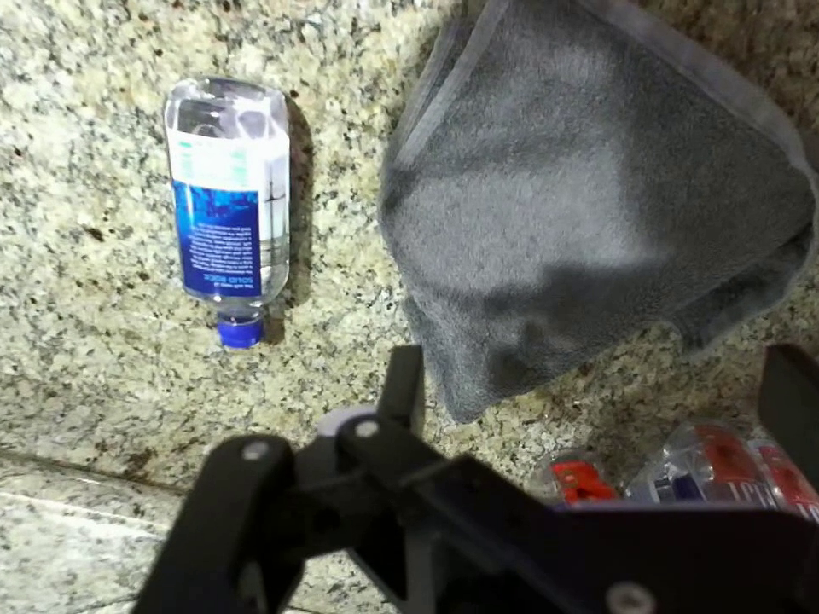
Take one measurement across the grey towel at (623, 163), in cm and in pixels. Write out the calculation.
Physical size ≈ 25.1 cm
Opposite edges: (383, 236), (785, 115)
Size in the image = sqrt((785 - 383)^2 + (236 - 115)^2) = 420 px
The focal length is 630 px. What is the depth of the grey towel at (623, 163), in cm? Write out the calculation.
Distance from the camera = focal length * physical size / size in the image = 630 * 25.1 / 420 = 37.6 cm
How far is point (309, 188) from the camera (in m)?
0.43
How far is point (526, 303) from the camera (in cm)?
40.3
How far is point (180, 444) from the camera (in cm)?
51.3
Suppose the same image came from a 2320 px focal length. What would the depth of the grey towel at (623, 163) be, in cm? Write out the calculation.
Distance from the camera = focal length * physical size / size in the image = 2320 * 25.1 / 420 = 138.6 cm
